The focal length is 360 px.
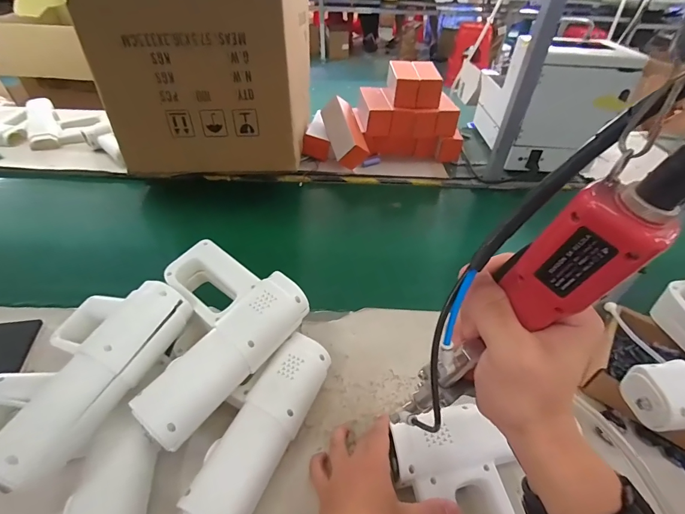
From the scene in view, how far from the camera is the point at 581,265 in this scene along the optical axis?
0.168 metres

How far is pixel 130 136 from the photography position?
747mm

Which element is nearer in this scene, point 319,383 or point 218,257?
point 319,383

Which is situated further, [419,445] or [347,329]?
[347,329]

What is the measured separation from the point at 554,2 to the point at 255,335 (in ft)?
2.495

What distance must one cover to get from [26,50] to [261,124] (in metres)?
1.518

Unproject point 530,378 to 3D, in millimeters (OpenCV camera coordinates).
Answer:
(103, 67, 199)

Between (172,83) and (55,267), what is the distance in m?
0.404

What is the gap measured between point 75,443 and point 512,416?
37.0 centimetres

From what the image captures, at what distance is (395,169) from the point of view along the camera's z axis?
3.060 ft

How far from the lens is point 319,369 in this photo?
0.442 meters

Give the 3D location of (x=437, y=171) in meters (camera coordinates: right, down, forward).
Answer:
(0.240, -0.216, 0.923)

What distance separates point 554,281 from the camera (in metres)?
0.181

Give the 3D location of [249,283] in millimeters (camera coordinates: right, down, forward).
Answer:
(-119, 34, 468)

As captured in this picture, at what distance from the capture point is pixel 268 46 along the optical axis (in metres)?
0.658

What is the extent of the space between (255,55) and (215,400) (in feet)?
1.940

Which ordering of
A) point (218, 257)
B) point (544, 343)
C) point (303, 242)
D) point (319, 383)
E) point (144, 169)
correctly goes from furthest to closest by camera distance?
point (303, 242)
point (144, 169)
point (218, 257)
point (319, 383)
point (544, 343)

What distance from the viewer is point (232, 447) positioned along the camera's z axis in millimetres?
368

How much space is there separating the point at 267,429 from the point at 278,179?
627 mm

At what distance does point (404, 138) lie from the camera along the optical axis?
945 mm

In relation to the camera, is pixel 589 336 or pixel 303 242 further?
pixel 303 242

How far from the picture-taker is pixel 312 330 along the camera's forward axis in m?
0.536

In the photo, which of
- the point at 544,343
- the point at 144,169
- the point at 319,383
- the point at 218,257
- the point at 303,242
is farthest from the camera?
the point at 303,242
